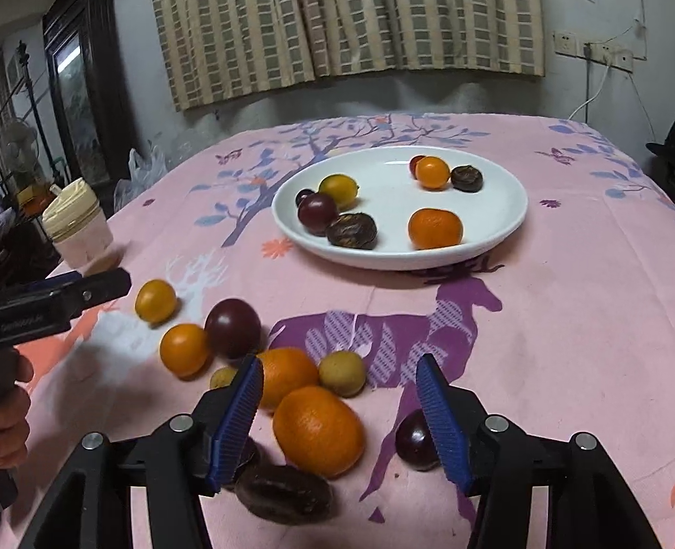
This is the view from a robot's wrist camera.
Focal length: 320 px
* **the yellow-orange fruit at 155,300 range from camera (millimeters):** 240
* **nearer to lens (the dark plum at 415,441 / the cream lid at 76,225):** dark plum
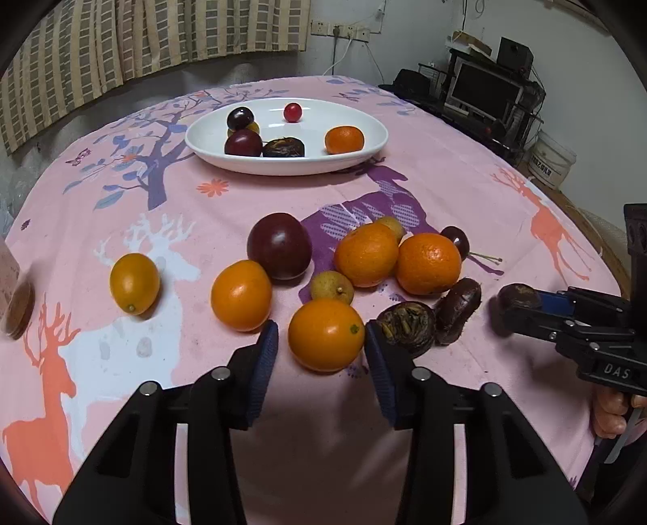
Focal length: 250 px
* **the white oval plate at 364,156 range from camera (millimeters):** 223
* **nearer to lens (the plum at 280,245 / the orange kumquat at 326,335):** orange kumquat
